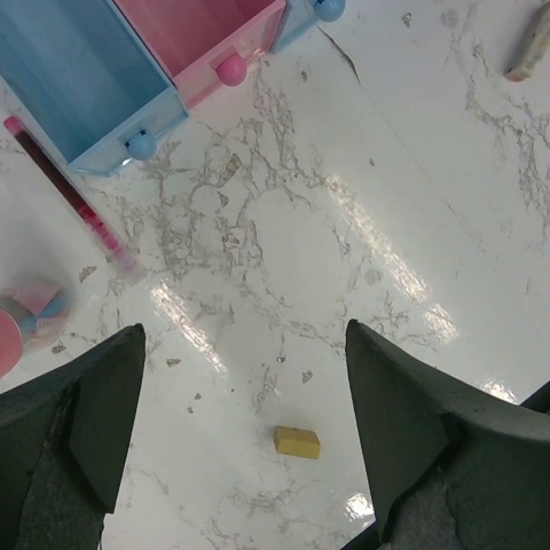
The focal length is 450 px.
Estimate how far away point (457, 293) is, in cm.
35.2
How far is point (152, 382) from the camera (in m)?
0.342
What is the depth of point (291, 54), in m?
0.317
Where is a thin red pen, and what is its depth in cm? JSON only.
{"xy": [131, 268], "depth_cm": 32.0}
